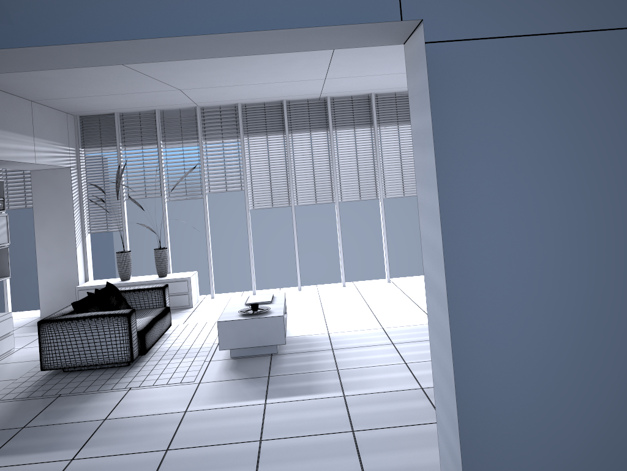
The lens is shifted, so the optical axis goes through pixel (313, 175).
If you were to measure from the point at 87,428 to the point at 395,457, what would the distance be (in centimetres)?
227

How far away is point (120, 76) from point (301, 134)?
330cm

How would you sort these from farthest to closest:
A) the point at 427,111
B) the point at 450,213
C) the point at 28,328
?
the point at 28,328
the point at 450,213
the point at 427,111

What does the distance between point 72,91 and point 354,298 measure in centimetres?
464

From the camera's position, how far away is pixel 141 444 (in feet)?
11.8

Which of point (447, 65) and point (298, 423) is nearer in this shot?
point (447, 65)

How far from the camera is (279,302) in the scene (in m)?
5.93

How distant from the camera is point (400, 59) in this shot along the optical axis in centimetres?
647

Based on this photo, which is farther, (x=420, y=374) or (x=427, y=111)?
(x=420, y=374)

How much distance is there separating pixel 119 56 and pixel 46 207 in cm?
681

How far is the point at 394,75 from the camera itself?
7402 millimetres

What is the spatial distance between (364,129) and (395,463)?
6236 millimetres

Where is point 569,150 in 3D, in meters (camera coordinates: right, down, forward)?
(1.18, -0.11, 2.48)

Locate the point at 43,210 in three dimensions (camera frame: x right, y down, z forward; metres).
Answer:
(-4.09, 0.53, 8.19)

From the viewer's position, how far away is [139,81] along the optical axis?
6535mm

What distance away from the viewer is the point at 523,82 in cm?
248

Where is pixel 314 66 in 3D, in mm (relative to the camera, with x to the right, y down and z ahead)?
(11, -1305, 6483)

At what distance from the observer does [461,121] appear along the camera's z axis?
2.47m

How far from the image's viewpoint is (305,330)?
615cm

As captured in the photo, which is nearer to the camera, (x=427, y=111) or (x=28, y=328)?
(x=427, y=111)

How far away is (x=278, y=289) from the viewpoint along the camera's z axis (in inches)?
347

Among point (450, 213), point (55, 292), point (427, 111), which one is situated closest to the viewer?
point (427, 111)

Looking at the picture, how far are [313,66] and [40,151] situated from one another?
12.8ft
